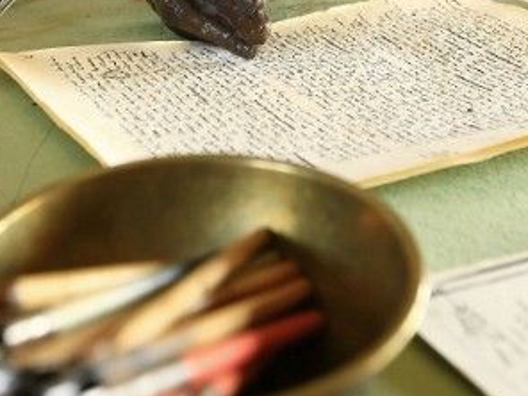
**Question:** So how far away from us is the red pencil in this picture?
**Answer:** The camera is 46.9 cm from the red pencil.

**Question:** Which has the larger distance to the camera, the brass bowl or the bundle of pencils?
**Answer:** The brass bowl is further away.

